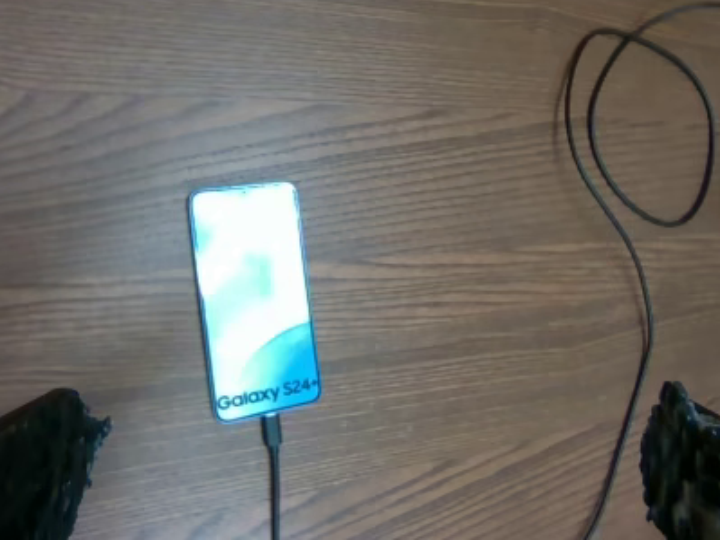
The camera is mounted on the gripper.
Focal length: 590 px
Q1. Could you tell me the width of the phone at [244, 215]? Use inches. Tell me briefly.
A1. The true width of the phone at [244, 215] is 2.9 inches.

